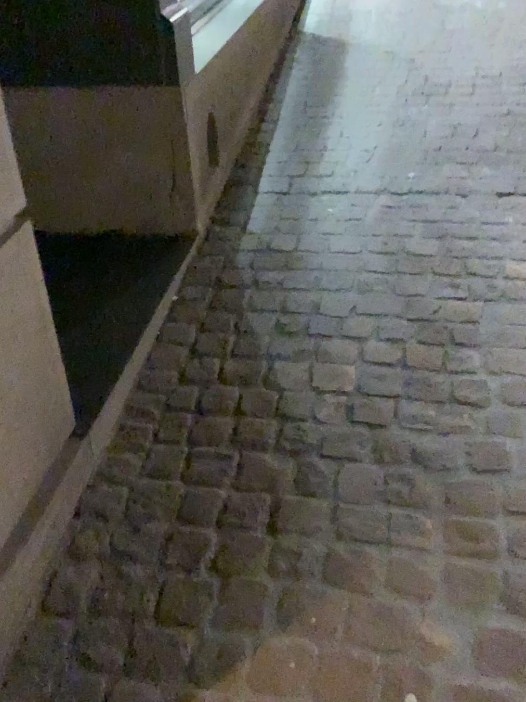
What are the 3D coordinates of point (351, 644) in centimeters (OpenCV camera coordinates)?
(15, 49, 139)

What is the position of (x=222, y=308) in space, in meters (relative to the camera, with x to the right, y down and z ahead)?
(-0.11, -0.12, 2.30)

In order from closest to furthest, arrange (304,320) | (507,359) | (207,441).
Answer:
(207,441), (507,359), (304,320)

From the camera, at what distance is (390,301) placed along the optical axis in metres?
2.26

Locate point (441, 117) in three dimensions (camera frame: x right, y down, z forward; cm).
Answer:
(71, -93, 332)

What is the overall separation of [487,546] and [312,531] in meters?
0.33

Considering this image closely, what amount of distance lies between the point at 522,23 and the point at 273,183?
2.15 metres

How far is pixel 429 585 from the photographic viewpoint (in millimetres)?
1482

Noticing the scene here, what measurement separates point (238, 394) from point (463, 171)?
1.41 m

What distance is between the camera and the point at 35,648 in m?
1.41

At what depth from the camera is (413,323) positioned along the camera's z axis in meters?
2.16

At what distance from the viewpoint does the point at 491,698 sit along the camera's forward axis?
130 cm

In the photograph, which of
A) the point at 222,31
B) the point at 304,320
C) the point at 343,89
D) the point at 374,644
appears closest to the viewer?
the point at 374,644

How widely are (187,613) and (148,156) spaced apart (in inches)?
57.5

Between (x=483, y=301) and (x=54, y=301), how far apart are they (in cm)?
116

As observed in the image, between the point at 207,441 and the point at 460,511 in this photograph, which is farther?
the point at 207,441

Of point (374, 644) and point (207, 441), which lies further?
point (207, 441)

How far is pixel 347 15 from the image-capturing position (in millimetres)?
4555

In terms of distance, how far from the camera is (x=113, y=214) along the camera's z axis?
2.57 m

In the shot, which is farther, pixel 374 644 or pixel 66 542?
pixel 66 542

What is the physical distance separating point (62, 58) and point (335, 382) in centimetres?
125

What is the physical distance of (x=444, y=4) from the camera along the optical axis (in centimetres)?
466

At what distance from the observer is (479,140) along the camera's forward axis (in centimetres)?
311
